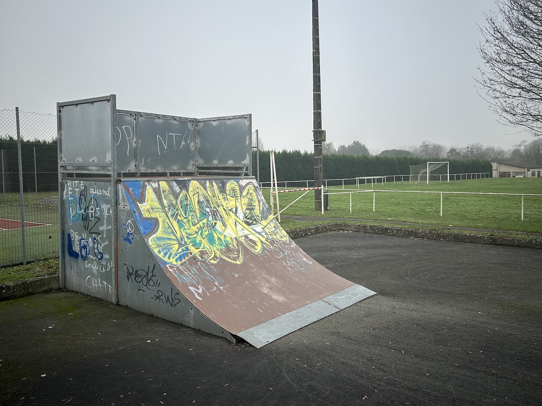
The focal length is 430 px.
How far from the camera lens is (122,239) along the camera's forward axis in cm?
596

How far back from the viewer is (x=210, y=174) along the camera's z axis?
32.8 ft

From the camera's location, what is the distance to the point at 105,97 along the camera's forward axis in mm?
6021

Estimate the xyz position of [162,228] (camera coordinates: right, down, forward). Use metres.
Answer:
(-1.53, 0.36, 6.03)

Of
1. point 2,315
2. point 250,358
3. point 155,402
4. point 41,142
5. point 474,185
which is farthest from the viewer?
point 474,185

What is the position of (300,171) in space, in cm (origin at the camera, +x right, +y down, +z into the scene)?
(287, -300, 4063)

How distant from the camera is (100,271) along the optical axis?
6.27 meters

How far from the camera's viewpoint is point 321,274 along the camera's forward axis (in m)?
7.00

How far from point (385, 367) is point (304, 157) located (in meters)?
37.7

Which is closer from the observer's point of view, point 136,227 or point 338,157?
point 136,227

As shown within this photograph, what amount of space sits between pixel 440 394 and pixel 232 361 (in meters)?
1.89

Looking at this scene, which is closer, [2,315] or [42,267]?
[2,315]

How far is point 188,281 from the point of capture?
215 inches

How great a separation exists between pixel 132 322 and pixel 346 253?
5304 millimetres

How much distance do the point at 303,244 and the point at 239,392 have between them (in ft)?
23.5

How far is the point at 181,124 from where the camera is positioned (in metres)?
8.92

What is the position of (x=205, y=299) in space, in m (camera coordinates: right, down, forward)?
(-0.81, 1.18, 5.28)

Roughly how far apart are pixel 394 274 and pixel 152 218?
428 centimetres

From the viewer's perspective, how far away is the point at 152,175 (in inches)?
400

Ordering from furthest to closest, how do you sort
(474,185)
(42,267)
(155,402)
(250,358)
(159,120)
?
1. (474,185)
2. (159,120)
3. (42,267)
4. (250,358)
5. (155,402)

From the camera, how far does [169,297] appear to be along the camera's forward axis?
535 cm

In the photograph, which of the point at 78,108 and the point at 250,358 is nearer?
the point at 250,358

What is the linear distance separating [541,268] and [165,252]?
679 cm
